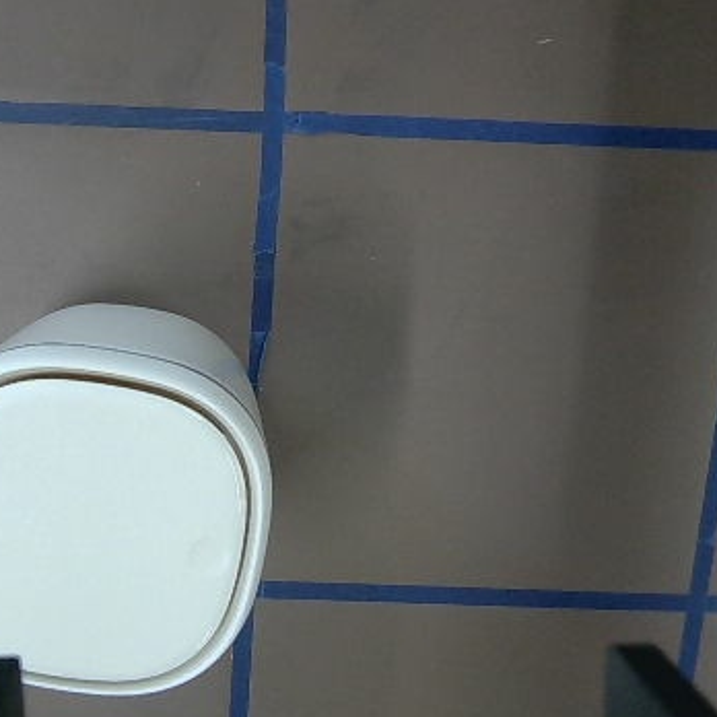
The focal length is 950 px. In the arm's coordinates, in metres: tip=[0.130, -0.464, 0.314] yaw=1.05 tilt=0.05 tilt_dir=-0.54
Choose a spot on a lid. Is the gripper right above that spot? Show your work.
Lid: at (83, 499)
Going straight down, the gripper lands at: (264, 355)
Gap right in the image ≈ -0.068 m
Gap up in the image ≈ -0.028 m
Image right, in the arm's axes = (cos(yaw), sin(yaw)) = (cos(1.05), sin(1.05)) = (0.498, 0.867)
Image up, in the arm's axes = (-sin(yaw), cos(yaw)) = (-0.867, 0.498)
Move = gap right × image right + gap up × image up = -0.068 × (0.498, 0.867) + (-0.028) × (-0.867, 0.498) = (-0.010, -0.073) m
New position = tip + move = (0.130, -0.464) + (-0.010, -0.073) = (0.120, -0.537) m
Length of the move = √((-0.010)² + (-0.073)²) = 0.074 m
Lined up (within 0.02 m)? 0.074 ≥ 0.02, so no
